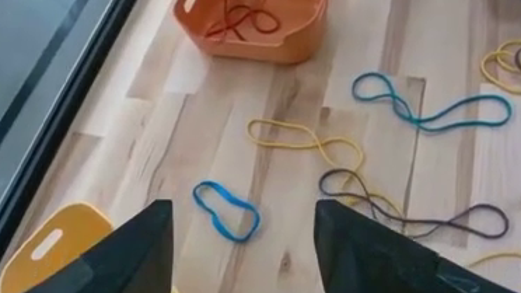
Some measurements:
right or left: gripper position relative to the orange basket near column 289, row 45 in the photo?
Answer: Left
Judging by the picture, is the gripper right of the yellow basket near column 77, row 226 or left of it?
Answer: Right
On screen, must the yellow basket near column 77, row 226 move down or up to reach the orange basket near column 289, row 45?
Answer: Up
